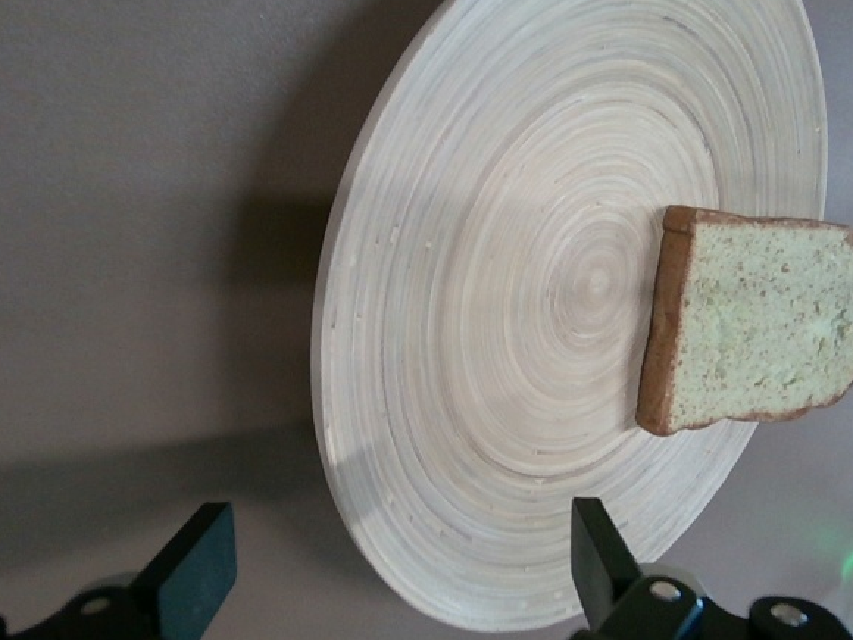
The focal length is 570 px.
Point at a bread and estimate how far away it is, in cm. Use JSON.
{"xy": [765, 303], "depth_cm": 29.0}
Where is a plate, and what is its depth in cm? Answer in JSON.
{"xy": [605, 80], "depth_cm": 22.7}
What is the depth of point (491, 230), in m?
0.217
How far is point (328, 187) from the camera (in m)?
0.194
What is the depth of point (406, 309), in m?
0.191
